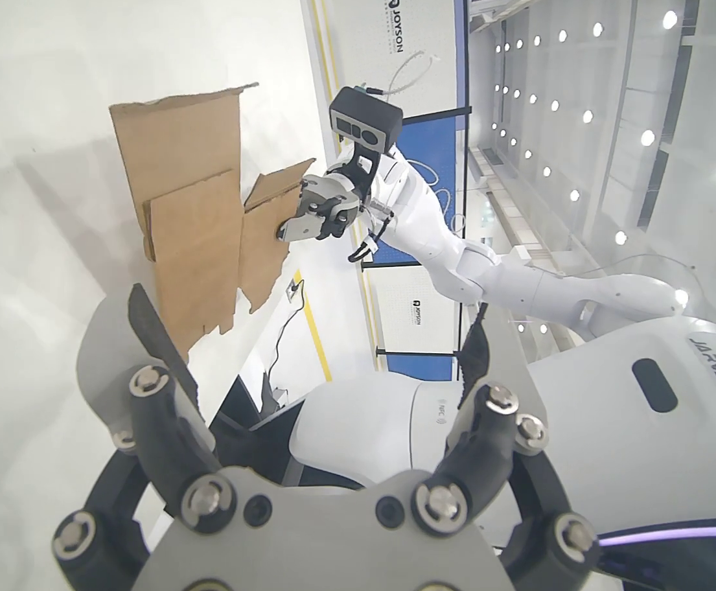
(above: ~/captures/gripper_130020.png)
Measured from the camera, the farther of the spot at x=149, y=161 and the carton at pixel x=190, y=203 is the carton at pixel x=190, y=203.
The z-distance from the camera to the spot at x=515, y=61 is 616.6 cm.
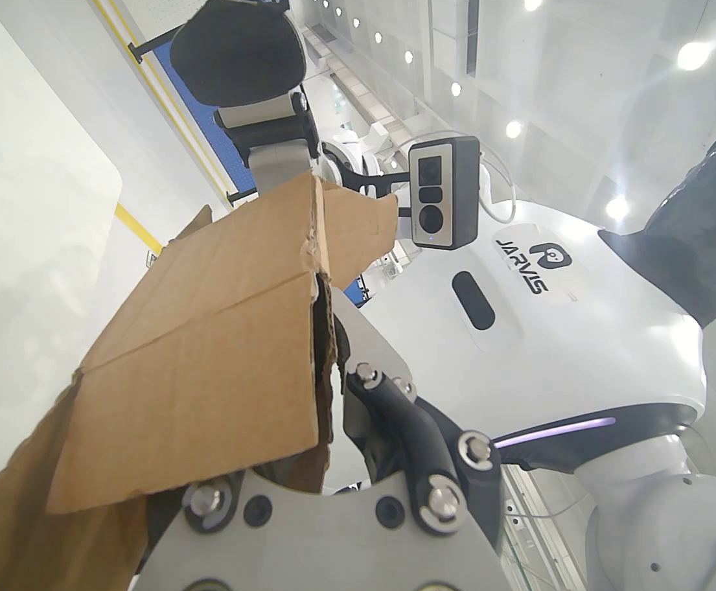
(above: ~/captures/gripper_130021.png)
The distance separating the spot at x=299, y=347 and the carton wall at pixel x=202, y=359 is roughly 2.8 cm.
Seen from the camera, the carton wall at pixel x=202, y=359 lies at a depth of 7.9 cm.
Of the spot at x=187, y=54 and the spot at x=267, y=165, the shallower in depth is the spot at x=187, y=54.
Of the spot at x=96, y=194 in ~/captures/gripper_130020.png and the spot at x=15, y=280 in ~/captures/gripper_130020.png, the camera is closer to the spot at x=15, y=280 in ~/captures/gripper_130020.png.
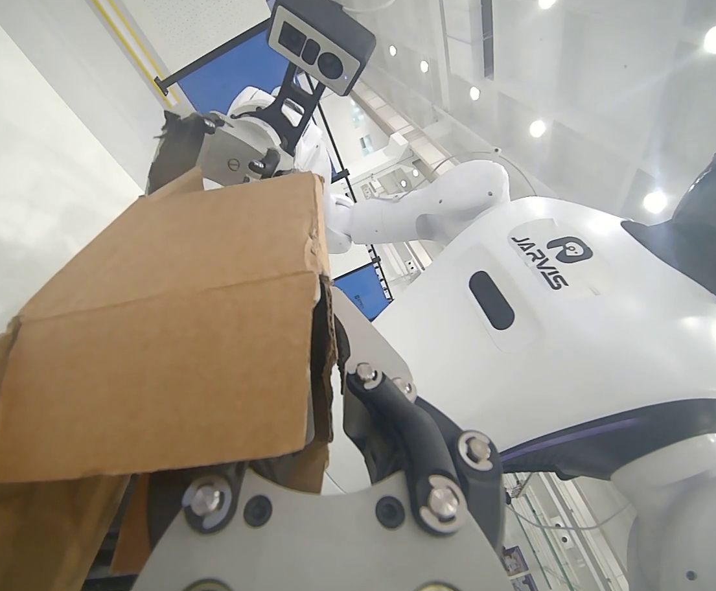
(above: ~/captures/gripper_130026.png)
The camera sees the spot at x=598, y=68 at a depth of 359.5 cm.
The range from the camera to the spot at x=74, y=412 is 6.3 cm.
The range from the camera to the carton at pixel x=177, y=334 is 7.2 cm.
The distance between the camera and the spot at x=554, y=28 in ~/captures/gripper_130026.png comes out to 370.7 cm.
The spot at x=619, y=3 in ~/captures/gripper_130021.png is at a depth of 294.6 cm.
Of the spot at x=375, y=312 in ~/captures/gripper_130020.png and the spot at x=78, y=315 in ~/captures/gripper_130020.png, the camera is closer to the spot at x=78, y=315 in ~/captures/gripper_130020.png.
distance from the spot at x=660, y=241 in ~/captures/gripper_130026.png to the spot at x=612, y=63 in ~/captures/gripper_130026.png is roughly 480.8 cm
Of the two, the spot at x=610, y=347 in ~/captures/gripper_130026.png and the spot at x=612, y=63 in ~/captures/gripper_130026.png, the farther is the spot at x=612, y=63 in ~/captures/gripper_130026.png.
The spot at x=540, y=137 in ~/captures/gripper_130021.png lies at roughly 448.9 cm from the camera.
